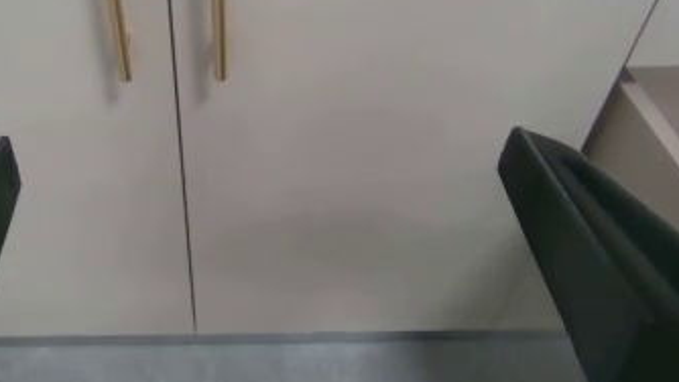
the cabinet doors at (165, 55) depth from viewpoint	552 mm
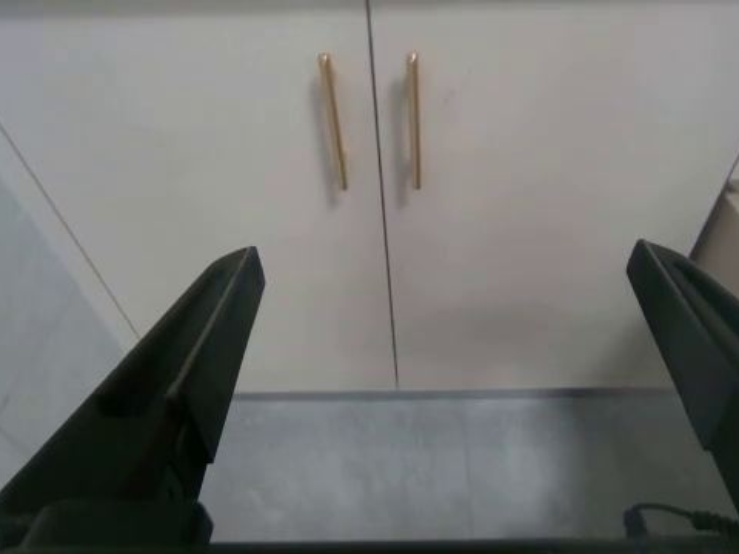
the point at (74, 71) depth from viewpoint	503 mm
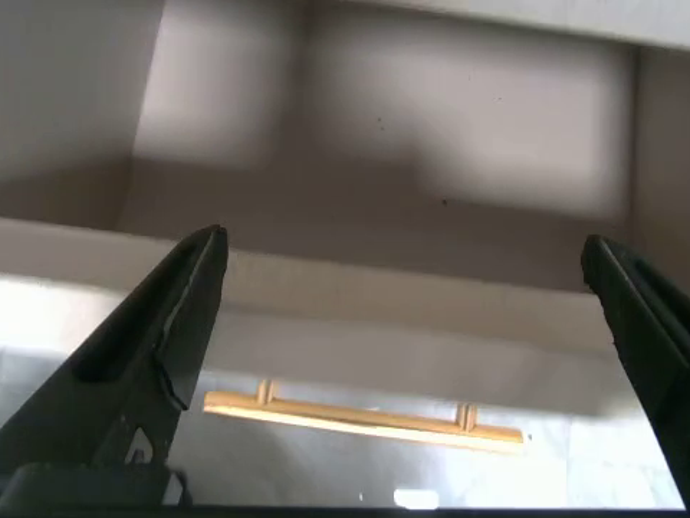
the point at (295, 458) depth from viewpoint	609 mm
